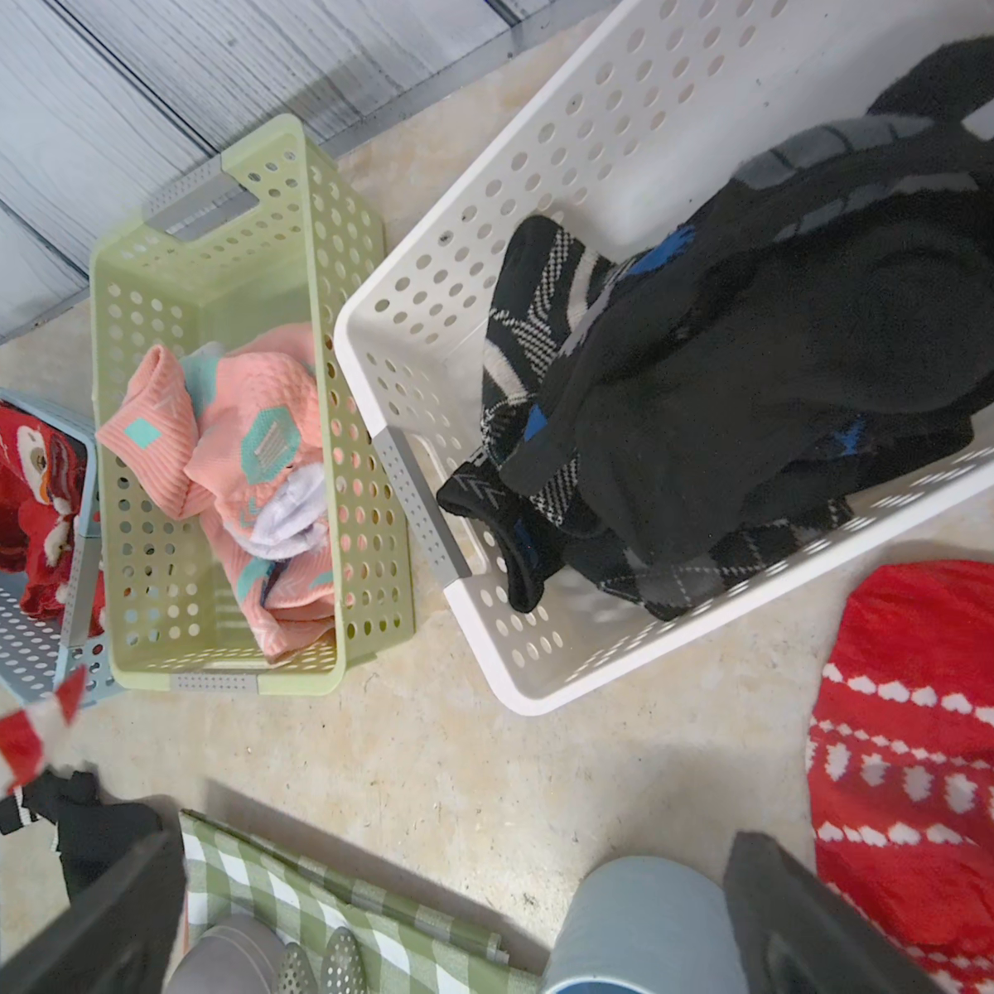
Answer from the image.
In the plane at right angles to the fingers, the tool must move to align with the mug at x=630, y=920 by 8cm right and 17cm down.
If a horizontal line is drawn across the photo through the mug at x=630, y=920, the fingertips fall above it.
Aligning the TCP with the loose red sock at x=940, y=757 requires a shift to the right.
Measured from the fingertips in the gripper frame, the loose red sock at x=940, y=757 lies 20cm right, 9cm down and 11cm forward.
